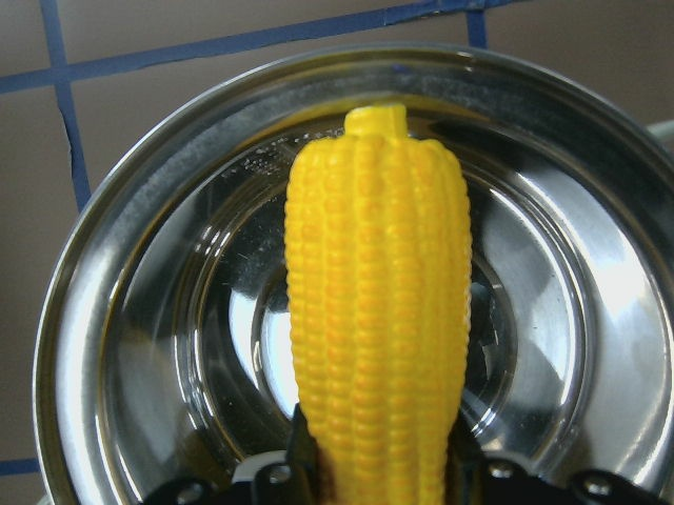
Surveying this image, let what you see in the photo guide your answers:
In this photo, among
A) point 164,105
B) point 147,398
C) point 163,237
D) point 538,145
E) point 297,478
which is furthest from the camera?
point 164,105

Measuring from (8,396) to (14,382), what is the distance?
0.033 feet

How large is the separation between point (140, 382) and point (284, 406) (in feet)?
0.270

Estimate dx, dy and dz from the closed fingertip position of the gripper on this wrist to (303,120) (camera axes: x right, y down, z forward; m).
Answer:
(-0.024, -0.103, 0.004)

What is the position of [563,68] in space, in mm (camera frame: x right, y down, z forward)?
(124, -102, 269)

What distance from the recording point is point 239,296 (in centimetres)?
24.9

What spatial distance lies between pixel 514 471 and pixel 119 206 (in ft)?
0.471

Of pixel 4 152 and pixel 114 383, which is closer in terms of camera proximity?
pixel 114 383

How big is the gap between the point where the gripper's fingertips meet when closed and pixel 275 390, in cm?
11.0

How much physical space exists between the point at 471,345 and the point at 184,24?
0.241 m

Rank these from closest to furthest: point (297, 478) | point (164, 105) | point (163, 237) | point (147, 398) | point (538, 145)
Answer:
point (297, 478) → point (538, 145) → point (163, 237) → point (147, 398) → point (164, 105)

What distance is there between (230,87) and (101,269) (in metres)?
0.078

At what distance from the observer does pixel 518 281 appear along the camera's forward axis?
9.37 inches

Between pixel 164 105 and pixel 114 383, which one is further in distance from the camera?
pixel 164 105

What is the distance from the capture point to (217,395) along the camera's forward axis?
0.242 meters

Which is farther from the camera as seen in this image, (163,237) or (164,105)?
(164,105)

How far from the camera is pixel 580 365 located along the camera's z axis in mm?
221

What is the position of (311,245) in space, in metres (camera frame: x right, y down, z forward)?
(-0.007, -0.002, 0.131)

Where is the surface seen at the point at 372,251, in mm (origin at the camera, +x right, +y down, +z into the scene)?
(9, -1, 126)

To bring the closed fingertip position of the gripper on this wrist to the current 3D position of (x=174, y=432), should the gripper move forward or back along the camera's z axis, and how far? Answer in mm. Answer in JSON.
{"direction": "forward", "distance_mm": 56}

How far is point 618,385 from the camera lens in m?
0.204

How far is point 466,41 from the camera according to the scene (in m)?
0.271

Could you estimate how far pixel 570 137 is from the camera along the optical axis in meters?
0.156

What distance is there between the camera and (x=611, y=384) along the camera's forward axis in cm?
20.7

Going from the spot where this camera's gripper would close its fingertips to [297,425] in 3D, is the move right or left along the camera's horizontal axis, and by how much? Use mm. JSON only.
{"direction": "left", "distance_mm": 24}

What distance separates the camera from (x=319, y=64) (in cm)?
15.2

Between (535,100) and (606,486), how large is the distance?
109mm
